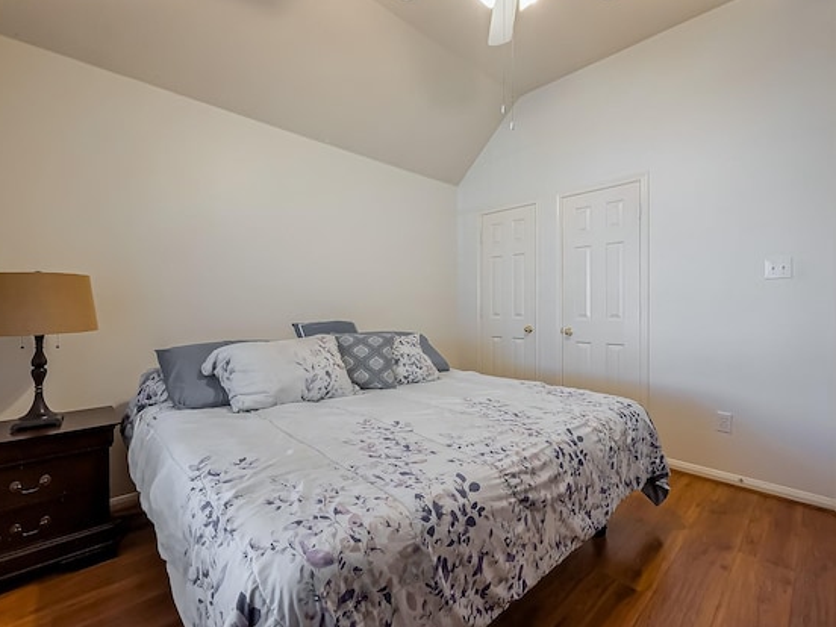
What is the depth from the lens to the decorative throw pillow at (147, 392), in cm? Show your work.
Edges: (126, 412), (168, 392)
True span across the line of sight ≈ 23.3 cm
Apparent span = √((168 − 126)² + (412 − 392)²) = 47 px
Focal length ≈ 400 px
Depth = focal length × true span / apparent span = 400 × 23.3 / 47 = 198.3 cm
